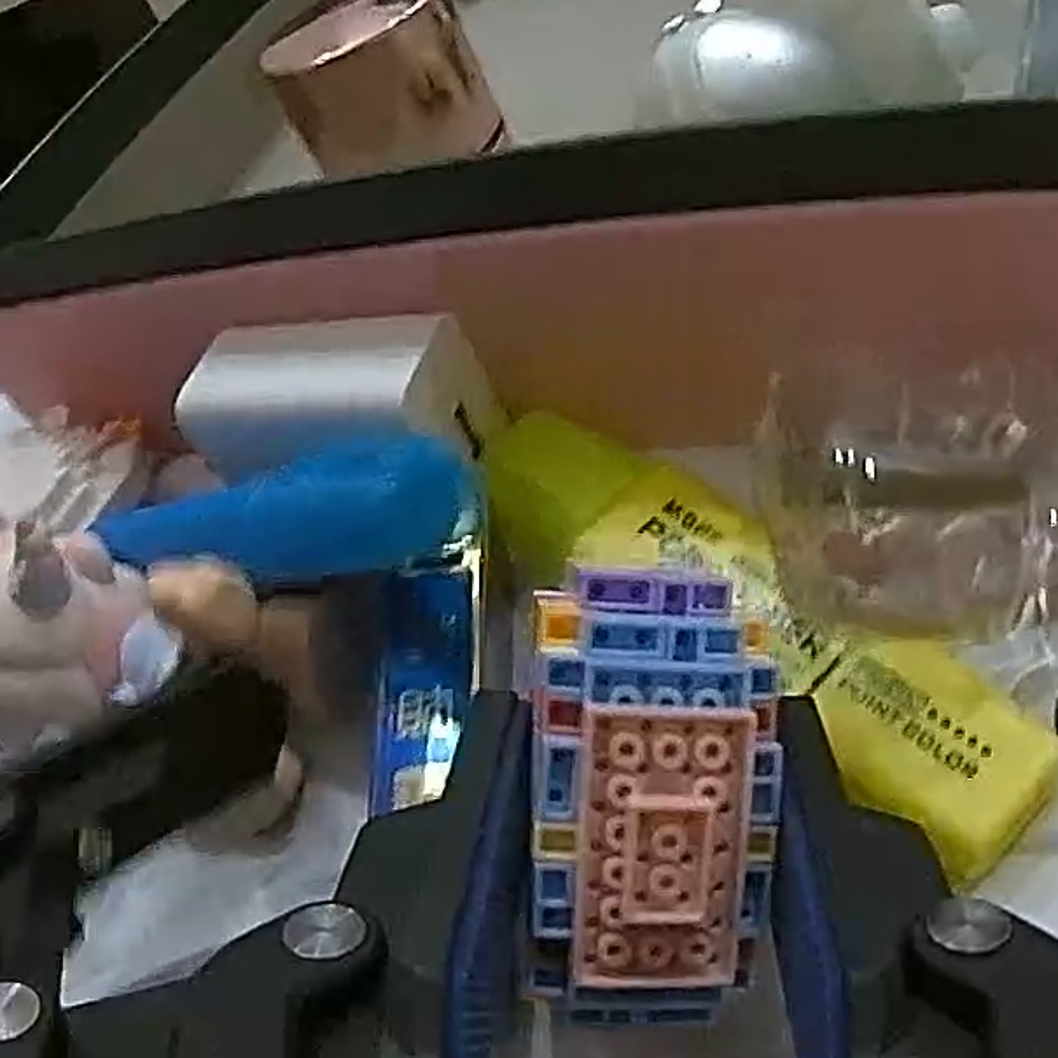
(1) I'd like to know the width of the colourful block build located at (653, 695). (in centimetres)
Solution: 2.3
(2) Camera-to-colourful block build located at (653, 695) range in centimetres?
Solution: 9.8
